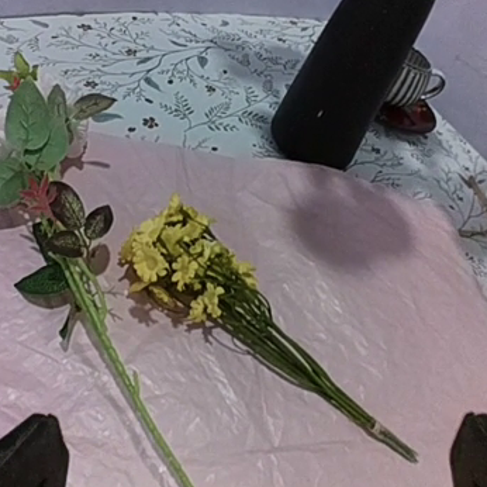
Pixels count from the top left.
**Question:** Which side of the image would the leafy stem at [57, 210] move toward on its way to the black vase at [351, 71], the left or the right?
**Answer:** right

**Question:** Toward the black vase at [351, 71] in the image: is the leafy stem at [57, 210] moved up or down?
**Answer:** up

